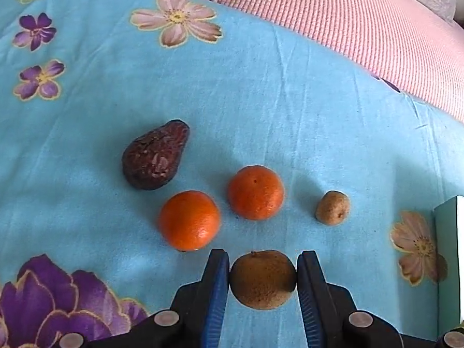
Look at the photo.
> Which is nearer in depth, the small brownish-yellow round fruit at [263, 278] or the dark wrinkled fruit at [151, 159]?
the small brownish-yellow round fruit
> Which of these two is further from the camera: the bright orange mandarin at [189, 217], the small tan round fruit at [332, 208]?
the small tan round fruit
> how wide the dark wrinkled fruit at [151, 159] is?
33 millimeters
> the bright orange mandarin at [189, 217] how wide
35 millimeters
